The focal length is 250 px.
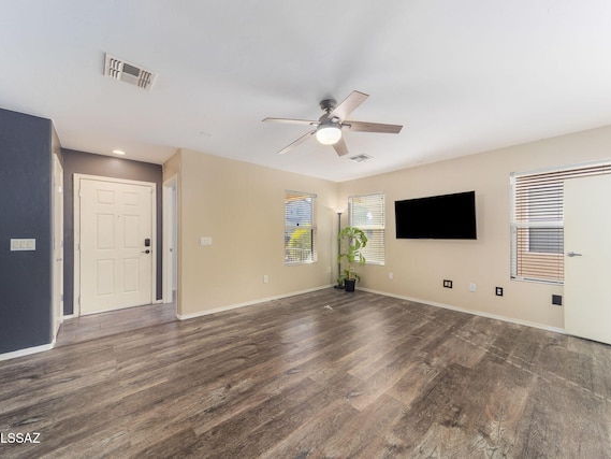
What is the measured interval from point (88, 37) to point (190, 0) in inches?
30.2

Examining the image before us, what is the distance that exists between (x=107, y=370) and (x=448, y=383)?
298 centimetres

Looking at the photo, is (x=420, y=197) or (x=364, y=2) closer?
(x=364, y=2)

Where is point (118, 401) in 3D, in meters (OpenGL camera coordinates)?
(-1.40, -1.28, -1.78)

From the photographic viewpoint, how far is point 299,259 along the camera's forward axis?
17.1ft

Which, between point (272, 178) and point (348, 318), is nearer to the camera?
point (348, 318)

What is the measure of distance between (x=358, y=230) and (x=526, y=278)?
2599 millimetres

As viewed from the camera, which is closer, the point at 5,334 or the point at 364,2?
the point at 364,2

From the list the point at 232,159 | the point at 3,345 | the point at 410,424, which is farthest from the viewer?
the point at 232,159

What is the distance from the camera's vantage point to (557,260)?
3.41 m

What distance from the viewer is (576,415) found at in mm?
1830

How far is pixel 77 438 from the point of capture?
4.73ft

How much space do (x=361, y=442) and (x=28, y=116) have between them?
162 inches

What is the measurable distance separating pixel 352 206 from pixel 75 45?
4949mm

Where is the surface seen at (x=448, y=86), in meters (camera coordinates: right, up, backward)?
(1.17, 1.18, -2.16)

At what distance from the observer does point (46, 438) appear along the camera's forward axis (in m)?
1.43

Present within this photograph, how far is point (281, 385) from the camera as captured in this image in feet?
6.73

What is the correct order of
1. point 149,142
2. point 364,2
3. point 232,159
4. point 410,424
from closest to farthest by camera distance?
point 364,2 < point 410,424 < point 149,142 < point 232,159

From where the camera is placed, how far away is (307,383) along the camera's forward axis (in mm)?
2093

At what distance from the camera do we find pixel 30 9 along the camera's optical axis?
1270 millimetres

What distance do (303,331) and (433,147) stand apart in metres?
3.09

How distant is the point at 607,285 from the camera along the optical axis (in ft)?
9.83

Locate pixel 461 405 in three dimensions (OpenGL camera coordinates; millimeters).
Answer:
(1109, -1271, -1887)
